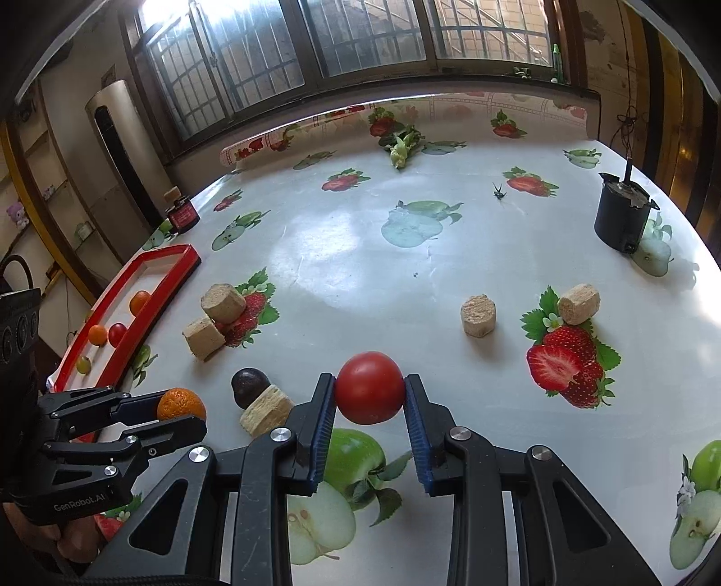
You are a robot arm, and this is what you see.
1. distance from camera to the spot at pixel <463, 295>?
approx. 19.8 centimetres
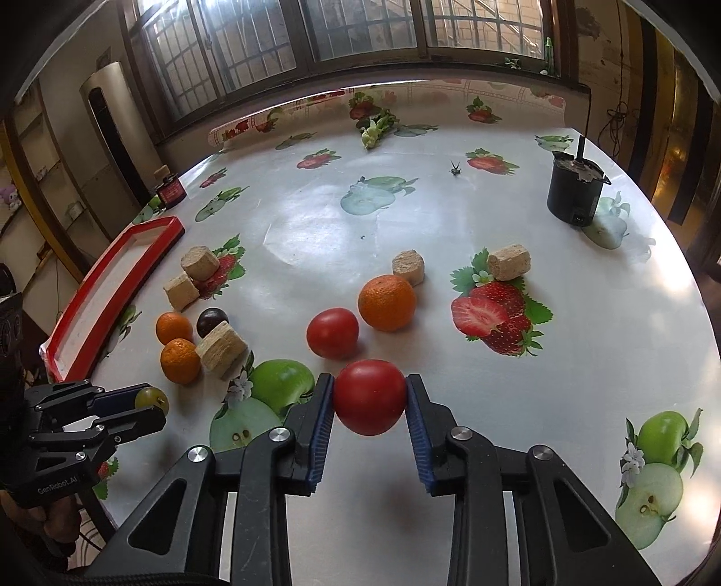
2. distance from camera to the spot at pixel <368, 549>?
approx. 10.4 centimetres
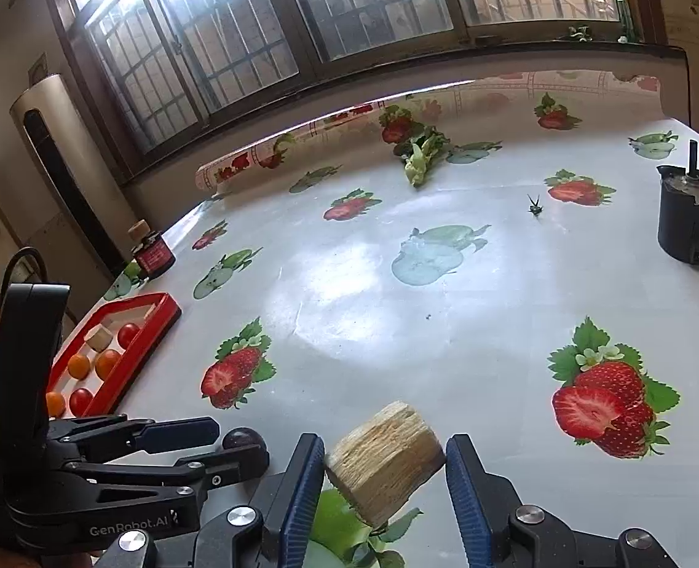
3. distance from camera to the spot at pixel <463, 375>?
approx. 21.0 centimetres
